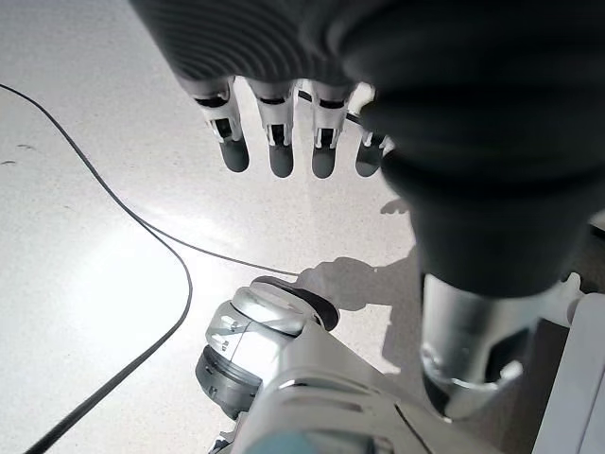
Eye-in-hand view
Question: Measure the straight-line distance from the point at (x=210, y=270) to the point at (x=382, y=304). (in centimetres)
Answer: That's roughly 38.4 cm.

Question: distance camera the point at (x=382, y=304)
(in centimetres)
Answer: I'd say 64.1 cm.

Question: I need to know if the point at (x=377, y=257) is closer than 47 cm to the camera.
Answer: nope

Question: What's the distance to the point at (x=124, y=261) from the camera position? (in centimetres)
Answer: I'd estimate 61.1 cm.

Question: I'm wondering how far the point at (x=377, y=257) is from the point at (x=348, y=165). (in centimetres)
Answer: Around 22.3 cm.

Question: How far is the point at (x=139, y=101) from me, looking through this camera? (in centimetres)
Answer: The depth is 63.8 cm.

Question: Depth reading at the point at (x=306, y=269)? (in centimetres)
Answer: 63.6 cm, roughly.

